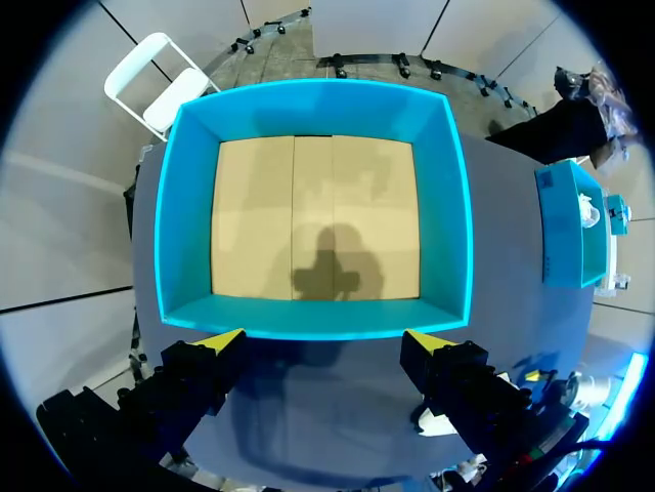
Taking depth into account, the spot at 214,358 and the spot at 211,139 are 36.3 centimetres apart.
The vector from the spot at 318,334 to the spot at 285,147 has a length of 29.9 centimetres.
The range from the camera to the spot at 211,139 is 30.2 centimetres.
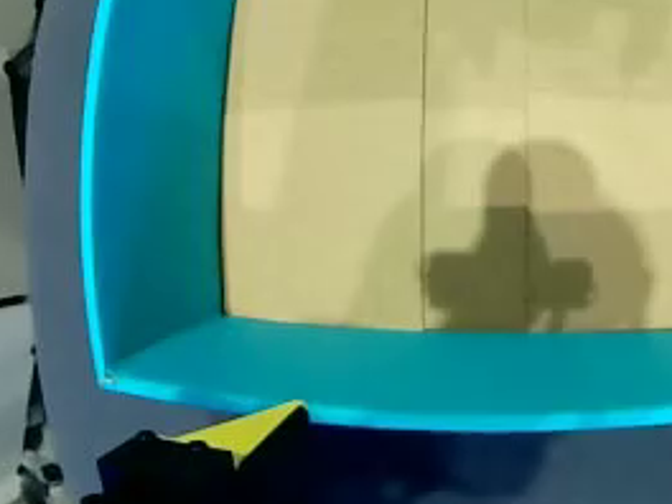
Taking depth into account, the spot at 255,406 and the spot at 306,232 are 15.3 centimetres apart.
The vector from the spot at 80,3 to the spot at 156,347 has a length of 33.5 centimetres.
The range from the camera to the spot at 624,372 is 22.6 centimetres.
